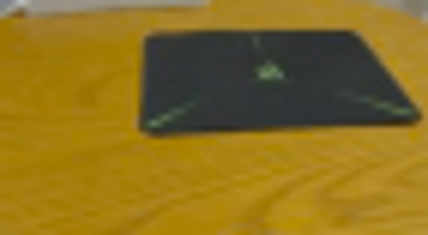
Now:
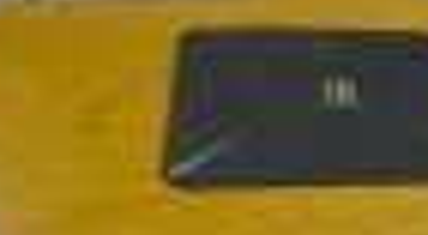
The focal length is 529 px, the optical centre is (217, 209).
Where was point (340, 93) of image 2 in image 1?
[270, 74]
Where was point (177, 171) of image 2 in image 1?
[151, 125]
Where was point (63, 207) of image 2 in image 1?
[70, 151]
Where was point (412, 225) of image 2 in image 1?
[324, 152]
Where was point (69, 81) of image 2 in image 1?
[62, 72]
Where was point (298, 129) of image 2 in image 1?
[239, 96]
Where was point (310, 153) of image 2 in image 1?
[248, 110]
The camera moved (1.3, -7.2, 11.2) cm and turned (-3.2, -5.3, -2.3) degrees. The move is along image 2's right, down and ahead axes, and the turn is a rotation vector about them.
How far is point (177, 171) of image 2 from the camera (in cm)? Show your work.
In image 1: (151, 125)
Lens distortion: small
With the camera's turn undone = (151, 125) rotated by (3.2, 5.3, 2.3) degrees = (204, 93)
Shift in y = 93 - 171 = -78 px
Pixels from centre = 93 - 209 = -116 px
Depth = (focal length * move down - pixels from centre * move ahead) / shift = (529 * (-7.2) - (-116) * 11.2) / (-78) = (-3808.8 - (-1299.2)) / (-78) = -2509.6 / (-78) = 32.2 cm
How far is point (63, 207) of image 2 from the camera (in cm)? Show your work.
In image 1: (70, 151)
Lens distortion: too large to triangulate
Depth by eye: about 29.8 cm
